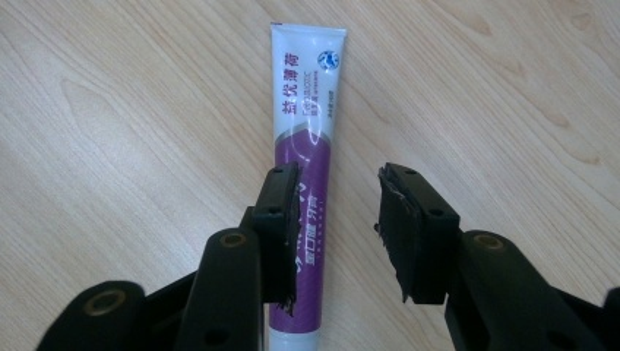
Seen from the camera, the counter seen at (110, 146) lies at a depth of 7 in.
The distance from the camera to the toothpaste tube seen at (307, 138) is 7 in.
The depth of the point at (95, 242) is 7 in.
